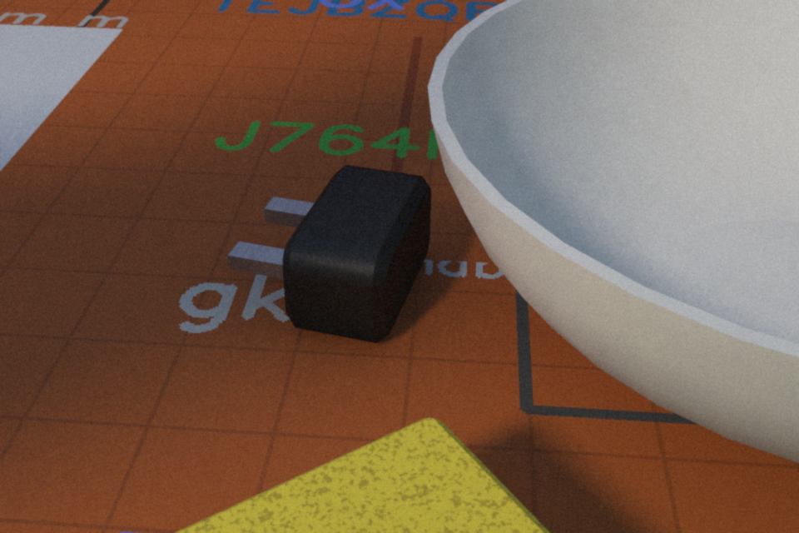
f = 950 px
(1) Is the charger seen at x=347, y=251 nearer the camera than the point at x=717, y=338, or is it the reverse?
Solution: point at x=717, y=338
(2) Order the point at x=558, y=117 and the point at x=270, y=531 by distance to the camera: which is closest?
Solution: point at x=270, y=531
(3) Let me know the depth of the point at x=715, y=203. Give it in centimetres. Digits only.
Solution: 26.4
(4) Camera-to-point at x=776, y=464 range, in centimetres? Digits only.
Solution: 19.1
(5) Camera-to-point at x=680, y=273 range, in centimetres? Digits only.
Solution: 23.9
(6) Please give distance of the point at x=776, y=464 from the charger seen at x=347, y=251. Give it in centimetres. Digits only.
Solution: 9.9
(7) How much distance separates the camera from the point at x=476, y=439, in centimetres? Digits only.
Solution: 19.6
